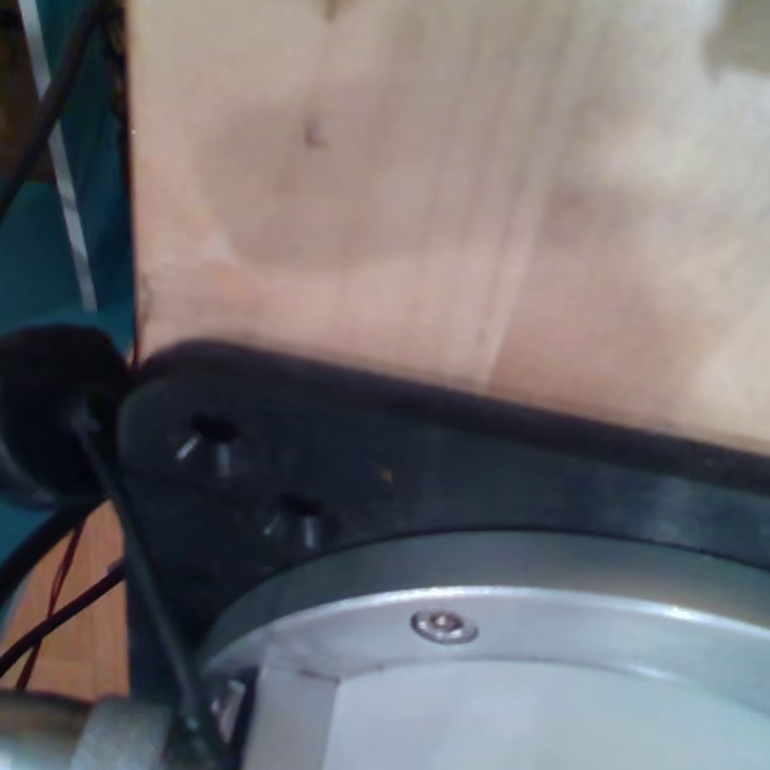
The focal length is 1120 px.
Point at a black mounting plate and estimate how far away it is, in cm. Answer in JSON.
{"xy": [269, 462], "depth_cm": 14.6}
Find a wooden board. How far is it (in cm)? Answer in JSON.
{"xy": [574, 179], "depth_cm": 11.1}
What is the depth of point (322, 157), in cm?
11.5
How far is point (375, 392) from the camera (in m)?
0.136
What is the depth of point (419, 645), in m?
0.151
